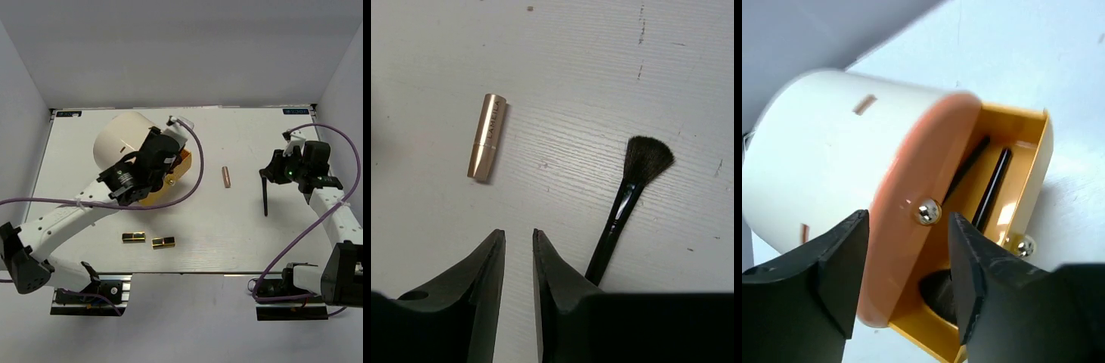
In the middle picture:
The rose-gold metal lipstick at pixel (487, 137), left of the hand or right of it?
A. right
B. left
B

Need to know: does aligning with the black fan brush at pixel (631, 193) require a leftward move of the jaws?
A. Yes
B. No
B

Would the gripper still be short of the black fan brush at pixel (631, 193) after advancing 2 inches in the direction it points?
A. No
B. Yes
B

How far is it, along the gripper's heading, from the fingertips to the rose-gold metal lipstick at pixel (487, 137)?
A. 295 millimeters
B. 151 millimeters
B

